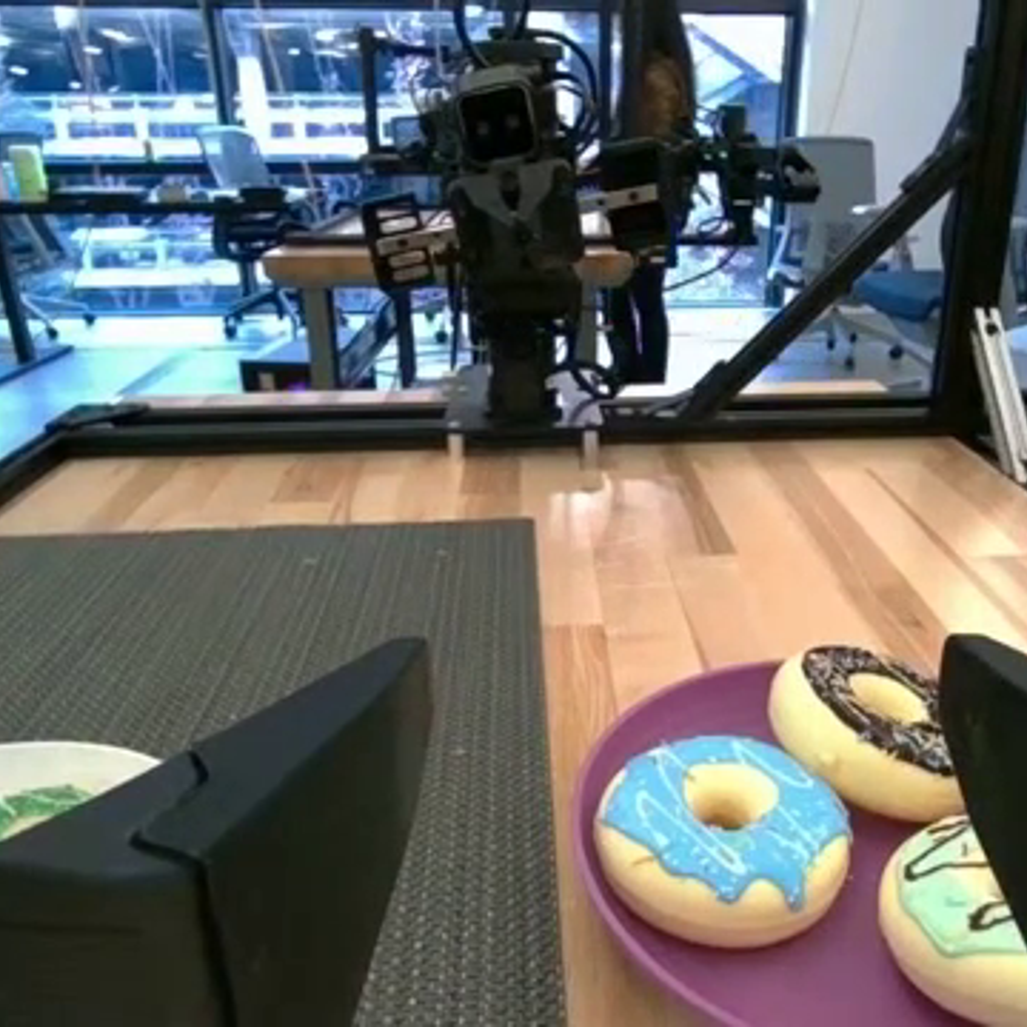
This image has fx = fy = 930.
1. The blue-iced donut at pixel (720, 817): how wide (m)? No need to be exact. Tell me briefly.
Something like 0.08 meters.
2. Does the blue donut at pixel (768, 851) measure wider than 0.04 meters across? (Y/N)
Y
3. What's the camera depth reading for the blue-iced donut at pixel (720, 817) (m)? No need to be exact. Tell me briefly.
The camera is 0.30 meters from the blue-iced donut at pixel (720, 817).
